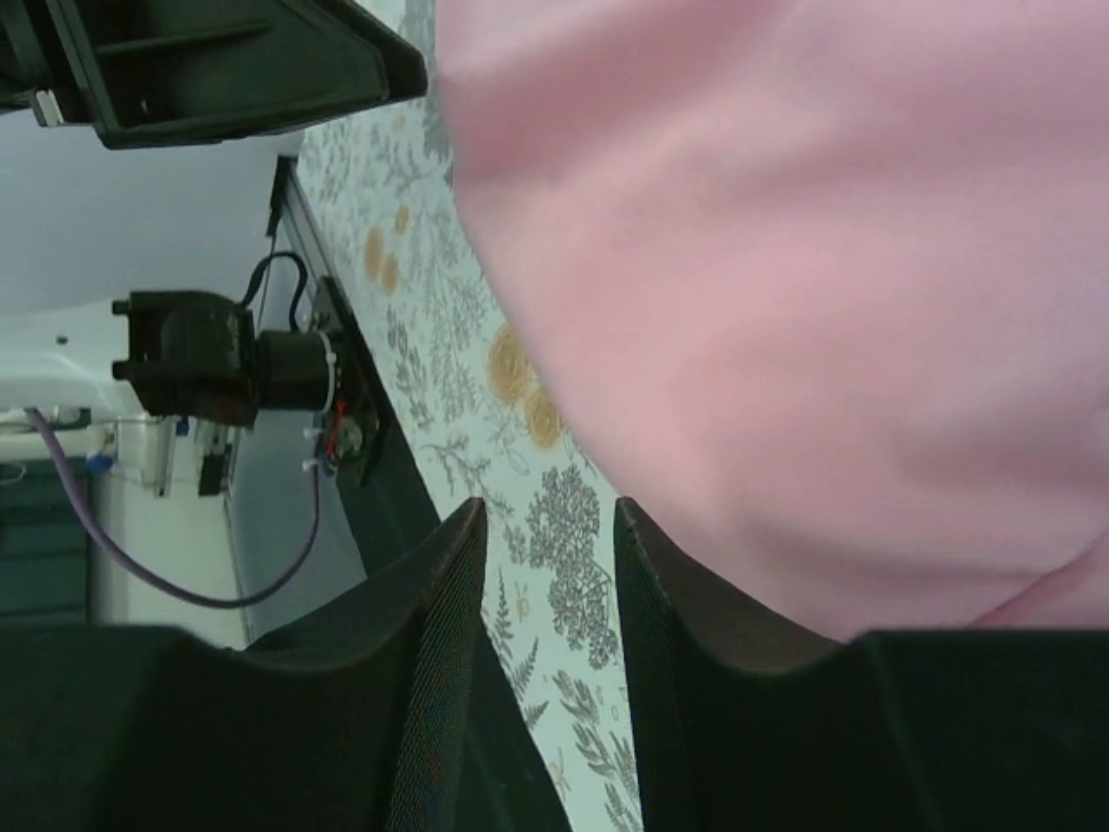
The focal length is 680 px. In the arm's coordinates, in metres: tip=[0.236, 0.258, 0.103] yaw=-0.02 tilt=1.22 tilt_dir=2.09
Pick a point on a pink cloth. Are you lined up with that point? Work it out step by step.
Pink cloth: pixel (791, 238)
Where the gripper would land, going straight down: (709, 504)
Offset right in the image ~ 0.022 m
Offset up in the image ~ 0.066 m
Image right, in the arm's axes = (cos(yaw), sin(yaw)) = (cos(-0.02), sin(-0.02)) = (1.000, -0.020)
Image up, in the arm's axes = (-sin(yaw), cos(yaw)) = (0.020, 1.000)
Move = offset right * image right + offset up * image up = 0.022 * (1.000, -0.020) + 0.066 * (0.020, 1.000) = (0.023, 0.066) m
New position = tip + move = (0.236, 0.258) + (0.023, 0.066) = (0.259, 0.324) m
Length of the move = sqrt(0.023**2 + 0.066**2) = 0.070 m
Lined up (within 0.02 m)? 0.070 >= 0.02, so no
